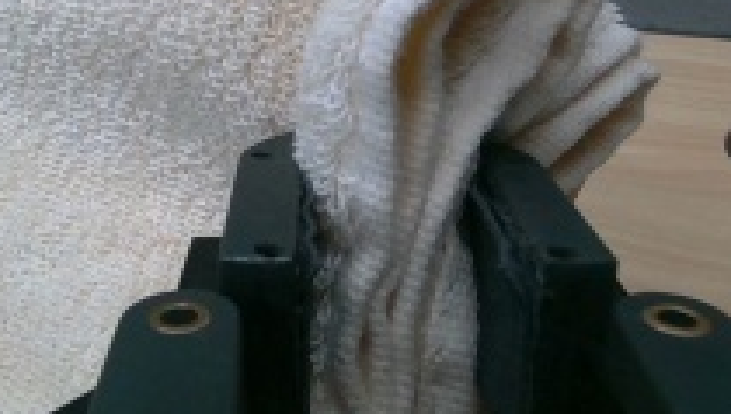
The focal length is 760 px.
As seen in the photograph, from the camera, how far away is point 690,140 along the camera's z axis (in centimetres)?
40.1

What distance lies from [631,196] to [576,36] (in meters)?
0.310

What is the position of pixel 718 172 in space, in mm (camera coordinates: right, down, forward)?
(173, -18, 382)

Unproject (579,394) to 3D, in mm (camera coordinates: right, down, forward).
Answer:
(22, 19, 80)

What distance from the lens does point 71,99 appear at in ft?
0.370

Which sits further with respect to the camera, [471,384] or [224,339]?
[471,384]

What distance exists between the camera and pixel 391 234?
0.085 meters

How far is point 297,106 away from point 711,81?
0.399 meters

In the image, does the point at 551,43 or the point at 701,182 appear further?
the point at 701,182

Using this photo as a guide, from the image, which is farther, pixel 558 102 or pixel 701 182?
pixel 701 182

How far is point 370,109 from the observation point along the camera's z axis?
0.082 m

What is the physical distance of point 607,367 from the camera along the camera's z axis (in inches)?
2.90

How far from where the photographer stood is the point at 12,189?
12.0 centimetres

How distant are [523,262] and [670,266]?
297 mm

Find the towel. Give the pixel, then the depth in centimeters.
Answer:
[102, 113], 11.1 centimeters

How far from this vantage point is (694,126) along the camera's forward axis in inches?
16.03

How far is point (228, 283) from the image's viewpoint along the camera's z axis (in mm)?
73
